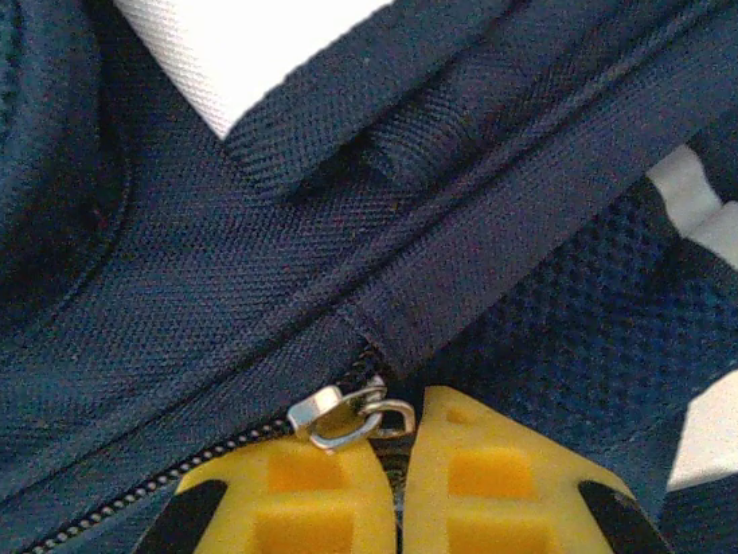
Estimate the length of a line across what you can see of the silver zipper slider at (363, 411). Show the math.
Physical size ≈ 1.7 cm
Edges: (294, 427), (405, 403)
Apparent size = √((405 - 294)² + (427 - 403)²) = 114 px
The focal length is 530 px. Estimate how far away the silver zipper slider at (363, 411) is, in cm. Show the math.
Depth = focal length × physical size / apparent size = 530 × 1.7 / 114 = 7.9 cm
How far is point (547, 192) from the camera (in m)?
0.081
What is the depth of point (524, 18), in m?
0.078
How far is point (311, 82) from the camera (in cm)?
7.5
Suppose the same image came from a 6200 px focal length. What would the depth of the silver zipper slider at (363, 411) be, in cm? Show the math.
Depth = focal length × physical size / apparent size = 6200 × 1.7 / 114 = 92.5 cm
